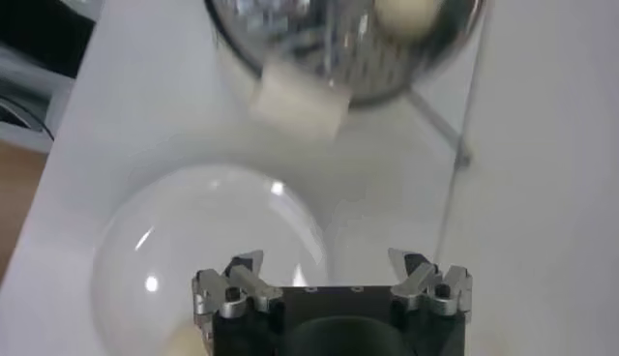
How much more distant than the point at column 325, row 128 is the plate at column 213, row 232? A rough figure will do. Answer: 6 inches.
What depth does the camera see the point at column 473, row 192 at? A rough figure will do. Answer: About 22 inches.
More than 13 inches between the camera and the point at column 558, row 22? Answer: yes
